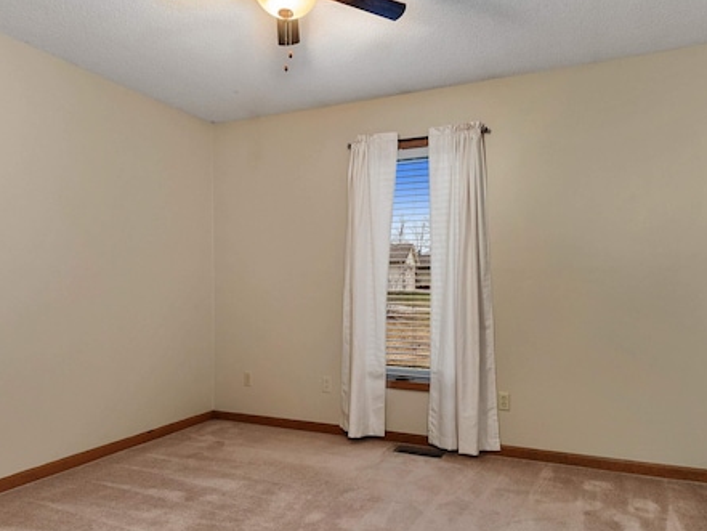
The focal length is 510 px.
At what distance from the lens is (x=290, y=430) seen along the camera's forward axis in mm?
4078

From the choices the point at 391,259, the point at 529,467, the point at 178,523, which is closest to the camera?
the point at 178,523

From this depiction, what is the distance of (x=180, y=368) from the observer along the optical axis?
4.18 meters

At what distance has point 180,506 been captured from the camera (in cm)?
266

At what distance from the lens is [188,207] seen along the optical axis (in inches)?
170

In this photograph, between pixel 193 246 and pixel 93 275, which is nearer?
pixel 93 275

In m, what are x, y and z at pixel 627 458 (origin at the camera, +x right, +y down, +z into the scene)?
(1.70, 1.19, 2.99)

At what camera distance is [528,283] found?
10.9ft

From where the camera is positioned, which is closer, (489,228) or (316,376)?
(489,228)

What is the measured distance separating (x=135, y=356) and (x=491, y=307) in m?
2.57

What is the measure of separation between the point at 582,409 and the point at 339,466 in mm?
1601

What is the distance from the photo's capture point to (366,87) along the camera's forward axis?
12.2ft

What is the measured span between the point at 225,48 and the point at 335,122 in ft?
3.72

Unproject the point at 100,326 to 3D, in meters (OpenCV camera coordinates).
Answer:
(-1.70, 0.42, 3.53)

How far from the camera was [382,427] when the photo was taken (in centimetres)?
371

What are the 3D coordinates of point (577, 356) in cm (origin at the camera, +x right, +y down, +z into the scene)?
(144, 59, 315)

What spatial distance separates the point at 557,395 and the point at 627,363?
1.56 feet

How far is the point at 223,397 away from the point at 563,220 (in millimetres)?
3123

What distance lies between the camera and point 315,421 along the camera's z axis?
4.03 meters

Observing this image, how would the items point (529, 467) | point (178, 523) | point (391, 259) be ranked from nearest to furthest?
point (178, 523) → point (529, 467) → point (391, 259)

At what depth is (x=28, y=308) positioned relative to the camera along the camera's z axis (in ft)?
10.2

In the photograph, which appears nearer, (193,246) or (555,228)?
(555,228)

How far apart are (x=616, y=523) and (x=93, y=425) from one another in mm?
3195
